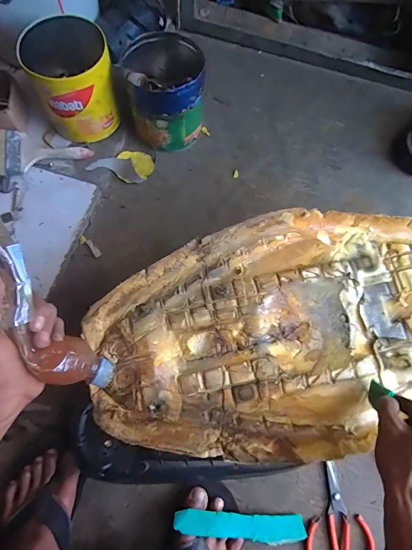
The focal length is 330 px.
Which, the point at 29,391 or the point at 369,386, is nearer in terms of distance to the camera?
the point at 29,391

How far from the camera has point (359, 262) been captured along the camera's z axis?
1.712 feet

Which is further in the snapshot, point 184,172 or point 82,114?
point 184,172

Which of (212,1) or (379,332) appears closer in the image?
(379,332)

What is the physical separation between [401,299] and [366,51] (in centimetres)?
63.7

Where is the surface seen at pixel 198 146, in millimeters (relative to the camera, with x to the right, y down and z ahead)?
(-16, -281, 726)

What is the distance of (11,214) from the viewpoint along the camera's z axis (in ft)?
2.06

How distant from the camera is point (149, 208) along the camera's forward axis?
667 mm

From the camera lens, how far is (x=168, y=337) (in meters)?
0.47

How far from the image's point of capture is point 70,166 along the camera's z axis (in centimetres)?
67.6

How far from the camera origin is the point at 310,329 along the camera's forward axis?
0.49 m

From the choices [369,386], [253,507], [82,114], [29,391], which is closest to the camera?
[29,391]

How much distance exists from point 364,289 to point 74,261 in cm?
51.2

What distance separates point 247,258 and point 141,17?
0.61 m

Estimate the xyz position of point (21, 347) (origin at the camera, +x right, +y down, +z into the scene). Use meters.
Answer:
(-0.175, 0.069, 0.315)

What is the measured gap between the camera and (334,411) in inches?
17.85

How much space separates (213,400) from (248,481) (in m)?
0.19

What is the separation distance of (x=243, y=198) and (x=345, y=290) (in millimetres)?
292

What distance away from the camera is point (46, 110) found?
66.2cm

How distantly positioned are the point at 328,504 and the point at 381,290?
34.9cm

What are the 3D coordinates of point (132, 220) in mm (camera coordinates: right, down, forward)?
(-147, -109, 661)

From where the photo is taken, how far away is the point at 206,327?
475 mm

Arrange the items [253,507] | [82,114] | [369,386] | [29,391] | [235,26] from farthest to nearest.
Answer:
[235,26] → [82,114] → [253,507] → [369,386] → [29,391]
